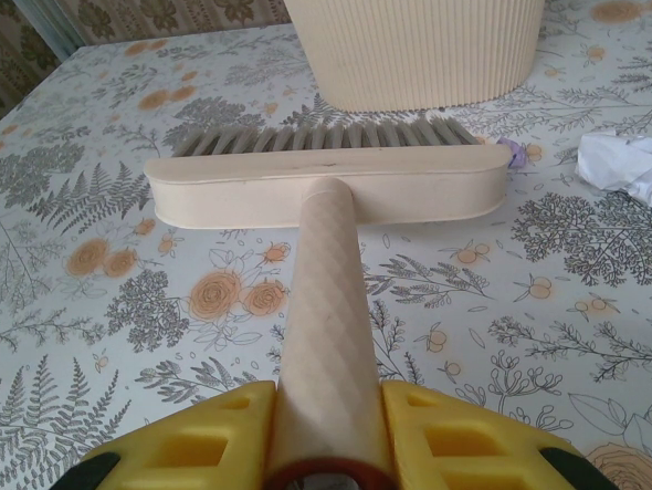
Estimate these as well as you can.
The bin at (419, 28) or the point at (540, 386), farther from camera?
bin at (419, 28)
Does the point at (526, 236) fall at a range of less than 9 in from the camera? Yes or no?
No.
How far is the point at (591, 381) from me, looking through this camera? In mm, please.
220
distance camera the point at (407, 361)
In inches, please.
9.9
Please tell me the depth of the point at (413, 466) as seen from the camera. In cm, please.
6.5
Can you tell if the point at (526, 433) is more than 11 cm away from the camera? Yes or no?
No.
